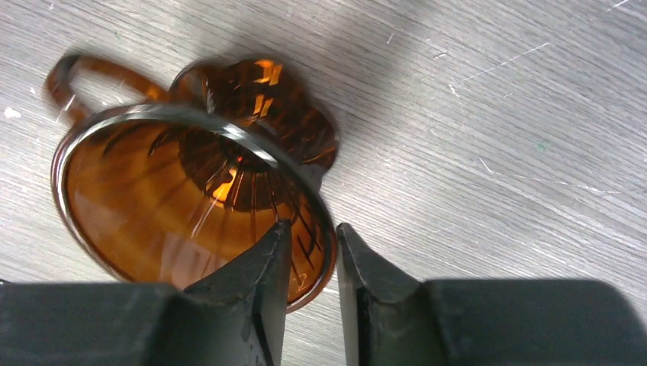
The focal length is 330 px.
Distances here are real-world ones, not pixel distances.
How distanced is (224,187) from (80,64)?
0.111m

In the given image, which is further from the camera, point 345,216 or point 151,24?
point 345,216

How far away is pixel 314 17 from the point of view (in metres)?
0.154

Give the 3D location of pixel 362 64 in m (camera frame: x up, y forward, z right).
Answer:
(0.060, 0.162, 0.021)

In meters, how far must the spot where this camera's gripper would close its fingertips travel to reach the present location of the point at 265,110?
0.064

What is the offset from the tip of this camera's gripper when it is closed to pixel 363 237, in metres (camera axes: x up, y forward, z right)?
(-0.015, 0.070, 0.032)

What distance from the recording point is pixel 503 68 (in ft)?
0.506

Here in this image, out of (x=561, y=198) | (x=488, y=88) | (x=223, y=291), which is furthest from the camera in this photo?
(x=561, y=198)

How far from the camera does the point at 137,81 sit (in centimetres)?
18.1

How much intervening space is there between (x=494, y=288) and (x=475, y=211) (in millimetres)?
180

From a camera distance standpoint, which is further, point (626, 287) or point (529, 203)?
point (626, 287)

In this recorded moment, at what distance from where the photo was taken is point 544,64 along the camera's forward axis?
5.95 inches

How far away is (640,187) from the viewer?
17.6 centimetres

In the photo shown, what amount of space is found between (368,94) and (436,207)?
8.2 centimetres

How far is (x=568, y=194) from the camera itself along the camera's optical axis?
18.3cm

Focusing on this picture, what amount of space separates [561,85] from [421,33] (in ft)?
0.235

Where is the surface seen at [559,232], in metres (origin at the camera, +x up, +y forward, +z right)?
(-0.028, 0.198, 0.145)

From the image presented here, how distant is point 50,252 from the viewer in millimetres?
274

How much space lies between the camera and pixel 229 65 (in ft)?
0.561

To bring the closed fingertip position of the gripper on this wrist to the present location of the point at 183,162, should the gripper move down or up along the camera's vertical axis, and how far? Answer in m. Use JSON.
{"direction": "up", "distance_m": 0.030}

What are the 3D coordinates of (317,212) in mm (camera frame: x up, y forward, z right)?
(-10, 130, -1)

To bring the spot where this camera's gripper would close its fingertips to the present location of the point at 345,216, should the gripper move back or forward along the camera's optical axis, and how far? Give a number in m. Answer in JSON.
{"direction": "forward", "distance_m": 0.063}

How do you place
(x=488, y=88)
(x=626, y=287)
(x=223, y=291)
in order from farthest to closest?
1. (x=626, y=287)
2. (x=488, y=88)
3. (x=223, y=291)

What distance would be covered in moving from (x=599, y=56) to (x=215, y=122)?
0.169 meters

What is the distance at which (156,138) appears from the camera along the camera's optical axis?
135 millimetres

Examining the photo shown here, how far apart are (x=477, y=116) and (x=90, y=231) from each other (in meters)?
0.181

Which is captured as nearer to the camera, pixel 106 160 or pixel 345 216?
pixel 106 160
